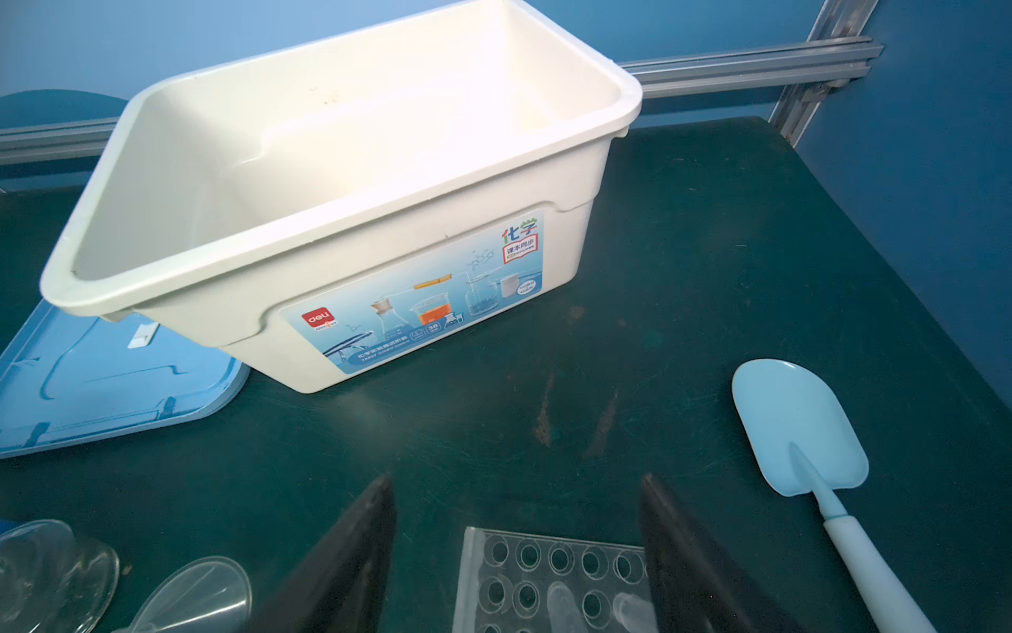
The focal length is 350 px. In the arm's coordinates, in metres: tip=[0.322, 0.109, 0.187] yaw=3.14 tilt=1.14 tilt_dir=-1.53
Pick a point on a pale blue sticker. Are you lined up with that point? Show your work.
Pale blue sticker: at (388, 313)
Spot straight below the gripper: (528, 545)
Offset right in the picture: about -0.094 m
Offset up in the picture: about 0.129 m
Picture right, in the arm's axes = (cos(yaw), sin(yaw)) = (cos(3.14), sin(3.14)) = (-1.000, 0.002)
Picture up, in the arm's axes = (-sin(yaw), cos(yaw)) = (-0.002, -1.000)
Move = offset right * picture right + offset up * picture up = -0.094 * (-1.000, 0.002) + 0.129 * (-0.002, -1.000) = (0.094, -0.129) m
Target = tip + move = (0.322, 0.109) + (0.094, -0.129) = (0.416, -0.020) m
Distance to move = sqrt(0.094^2 + (-0.129)^2) = 0.160 m
Lined up (within 0.02 m)? 0.160 >= 0.02, so no
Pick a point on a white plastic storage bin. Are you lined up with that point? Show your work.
White plastic storage bin: at (419, 135)
Spot straight below the gripper: (528, 545)
Offset right in the picture: about -0.098 m
Offset up in the picture: about 0.336 m
Picture right, in the arm's axes = (cos(yaw), sin(yaw)) = (cos(3.14), sin(3.14)) = (-1.000, 0.002)
Picture up, in the arm's axes = (-sin(yaw), cos(yaw)) = (-0.002, -1.000)
Move = offset right * picture right + offset up * picture up = -0.098 * (-1.000, 0.002) + 0.336 * (-0.002, -1.000) = (0.097, -0.336) m
Target = tip + move = (0.322, 0.109) + (0.097, -0.336) = (0.419, -0.227) m
Distance to move = sqrt(0.097^2 + (-0.336)^2) = 0.350 m
Lined up (within 0.02 m)? 0.350 >= 0.02, so no
